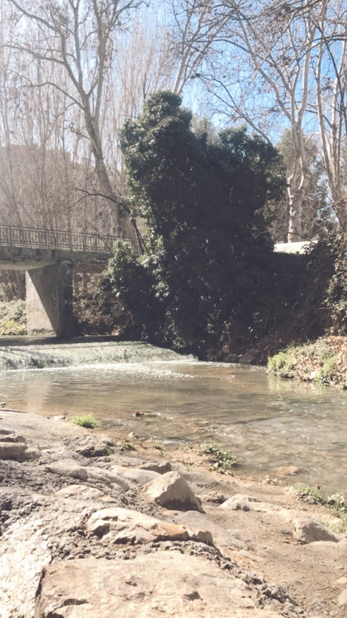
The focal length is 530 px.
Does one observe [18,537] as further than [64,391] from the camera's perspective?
No

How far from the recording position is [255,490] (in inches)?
188

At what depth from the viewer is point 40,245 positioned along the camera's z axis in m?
26.5

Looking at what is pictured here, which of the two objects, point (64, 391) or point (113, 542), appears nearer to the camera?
point (113, 542)

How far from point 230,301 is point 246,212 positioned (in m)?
3.16

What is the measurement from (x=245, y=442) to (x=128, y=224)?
2031 centimetres

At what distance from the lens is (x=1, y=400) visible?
32.5 feet

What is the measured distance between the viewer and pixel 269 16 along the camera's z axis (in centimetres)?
613

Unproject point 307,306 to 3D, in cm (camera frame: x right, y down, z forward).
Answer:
(416, -8, 1630)

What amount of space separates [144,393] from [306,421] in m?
3.72

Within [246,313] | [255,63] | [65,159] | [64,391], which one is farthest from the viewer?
[65,159]

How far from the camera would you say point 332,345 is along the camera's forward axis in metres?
13.8

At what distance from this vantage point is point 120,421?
7949mm

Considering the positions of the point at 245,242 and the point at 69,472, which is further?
the point at 245,242

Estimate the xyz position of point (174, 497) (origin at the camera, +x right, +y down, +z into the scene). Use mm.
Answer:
(9, 1166, 3252)

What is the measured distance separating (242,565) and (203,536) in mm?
307

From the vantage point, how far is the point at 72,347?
17.5 m

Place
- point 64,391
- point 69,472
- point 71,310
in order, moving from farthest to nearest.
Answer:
point 71,310 > point 64,391 > point 69,472

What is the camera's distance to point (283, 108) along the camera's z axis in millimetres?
18625

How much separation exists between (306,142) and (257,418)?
75.8 ft

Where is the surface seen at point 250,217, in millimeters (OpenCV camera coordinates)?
(2692, -3203, 18453)

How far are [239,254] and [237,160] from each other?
330cm

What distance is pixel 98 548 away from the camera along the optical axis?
6.81ft
